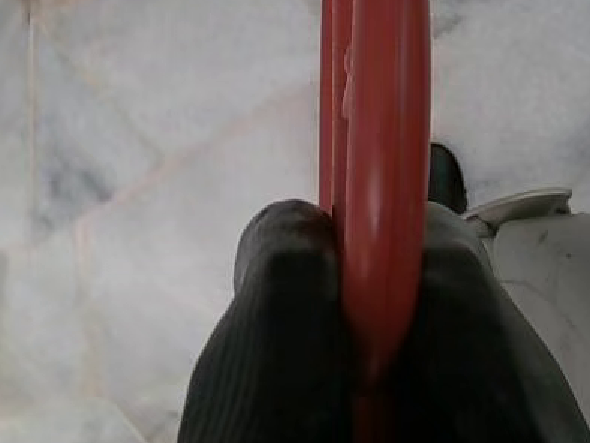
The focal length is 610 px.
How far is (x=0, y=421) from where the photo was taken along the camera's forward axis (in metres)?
0.749

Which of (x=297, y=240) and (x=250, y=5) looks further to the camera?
(x=250, y=5)

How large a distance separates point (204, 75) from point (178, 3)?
0.082 meters

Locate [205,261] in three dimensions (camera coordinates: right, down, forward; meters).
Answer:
(-0.098, 0.043, 0.679)

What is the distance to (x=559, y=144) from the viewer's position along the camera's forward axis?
1.972ft

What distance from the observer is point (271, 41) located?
2.068 feet

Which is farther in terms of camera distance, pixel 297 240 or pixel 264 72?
pixel 264 72

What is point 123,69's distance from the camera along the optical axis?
2.165 ft

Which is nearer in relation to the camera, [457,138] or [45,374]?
[457,138]

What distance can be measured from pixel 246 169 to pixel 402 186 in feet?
1.964

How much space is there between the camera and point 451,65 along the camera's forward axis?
1.984 feet

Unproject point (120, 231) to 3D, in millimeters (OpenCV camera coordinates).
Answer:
(-195, 10, 688)

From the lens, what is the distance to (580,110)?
23.36 inches

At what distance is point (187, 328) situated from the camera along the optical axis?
27.38 inches

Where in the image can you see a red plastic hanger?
(384, 92)

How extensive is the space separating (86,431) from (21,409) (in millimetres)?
83

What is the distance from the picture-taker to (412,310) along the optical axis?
6.5 cm

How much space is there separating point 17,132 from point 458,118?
490mm
